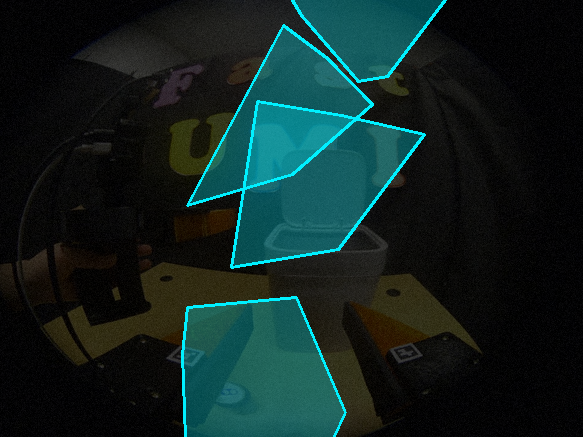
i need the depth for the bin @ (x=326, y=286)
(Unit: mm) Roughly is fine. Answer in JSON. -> {"result_mm": 277}
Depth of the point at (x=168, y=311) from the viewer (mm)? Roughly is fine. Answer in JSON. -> {"result_mm": 423}
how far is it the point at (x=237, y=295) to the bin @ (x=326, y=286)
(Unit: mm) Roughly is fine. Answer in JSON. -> {"result_mm": 399}
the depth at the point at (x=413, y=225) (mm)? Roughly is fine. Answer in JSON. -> {"result_mm": 732}
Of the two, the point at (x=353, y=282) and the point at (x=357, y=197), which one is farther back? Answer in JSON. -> {"result": "point at (x=357, y=197)"}
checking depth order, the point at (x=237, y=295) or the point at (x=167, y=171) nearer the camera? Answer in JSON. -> {"result": "point at (x=237, y=295)"}
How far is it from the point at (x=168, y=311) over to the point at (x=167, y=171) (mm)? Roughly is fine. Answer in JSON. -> {"result_mm": 602}
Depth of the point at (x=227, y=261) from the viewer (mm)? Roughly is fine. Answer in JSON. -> {"result_mm": 746}
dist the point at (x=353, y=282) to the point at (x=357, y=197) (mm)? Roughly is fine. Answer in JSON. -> {"result_mm": 260}
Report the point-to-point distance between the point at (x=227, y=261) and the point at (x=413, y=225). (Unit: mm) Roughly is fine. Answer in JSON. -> {"result_mm": 819}
